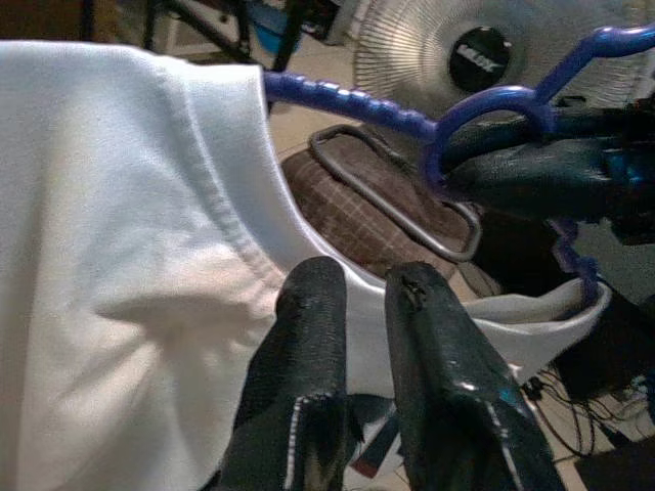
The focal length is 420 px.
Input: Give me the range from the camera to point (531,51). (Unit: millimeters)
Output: approx. 691 mm
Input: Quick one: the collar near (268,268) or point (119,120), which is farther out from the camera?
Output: the collar near (268,268)
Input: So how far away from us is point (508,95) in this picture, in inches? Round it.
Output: approx. 5 in
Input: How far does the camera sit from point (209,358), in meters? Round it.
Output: approx. 0.14 m
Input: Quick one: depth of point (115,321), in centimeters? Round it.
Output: approx. 12 cm
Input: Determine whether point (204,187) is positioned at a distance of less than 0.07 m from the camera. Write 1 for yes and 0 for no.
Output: 0
